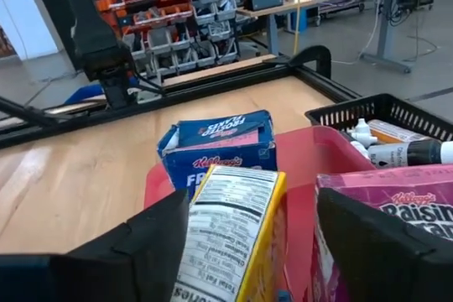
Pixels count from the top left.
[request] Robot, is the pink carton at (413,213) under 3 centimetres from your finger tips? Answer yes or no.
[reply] No
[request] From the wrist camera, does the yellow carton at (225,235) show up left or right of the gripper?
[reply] Left
